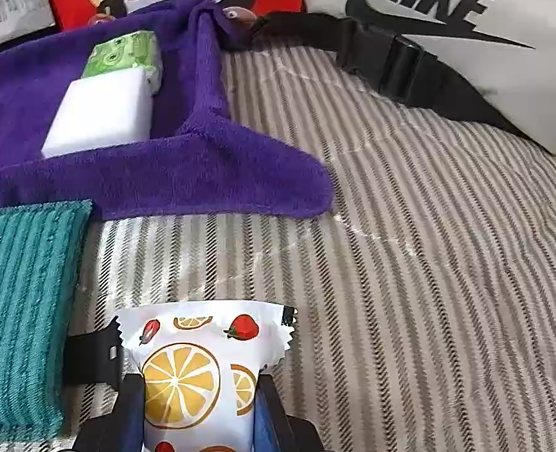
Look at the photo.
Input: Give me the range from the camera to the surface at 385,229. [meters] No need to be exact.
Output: 0.18 m
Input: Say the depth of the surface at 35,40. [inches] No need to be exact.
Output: 11 in
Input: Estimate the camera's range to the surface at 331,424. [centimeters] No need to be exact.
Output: 12 cm
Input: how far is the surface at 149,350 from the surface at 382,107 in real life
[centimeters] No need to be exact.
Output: 22 cm
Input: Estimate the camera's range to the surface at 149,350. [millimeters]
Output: 110 mm
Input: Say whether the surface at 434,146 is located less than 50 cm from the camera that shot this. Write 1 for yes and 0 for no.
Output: 1
